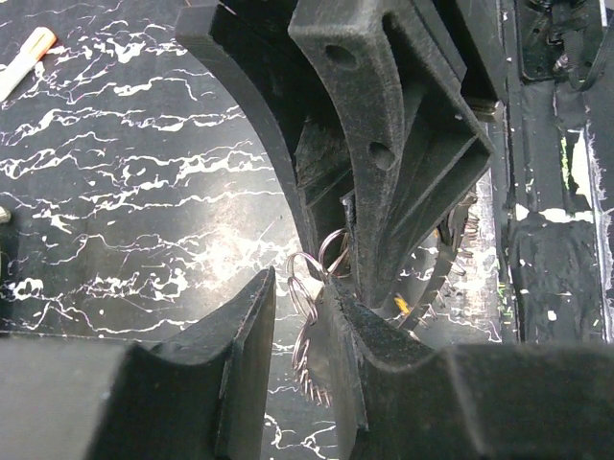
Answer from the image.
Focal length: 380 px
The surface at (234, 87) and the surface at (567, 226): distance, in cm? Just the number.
33.7

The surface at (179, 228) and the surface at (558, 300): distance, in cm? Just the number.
37.6

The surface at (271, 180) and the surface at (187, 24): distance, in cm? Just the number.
29.2

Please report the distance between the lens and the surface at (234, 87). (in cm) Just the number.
12.3

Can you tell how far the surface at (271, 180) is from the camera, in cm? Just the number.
40.0

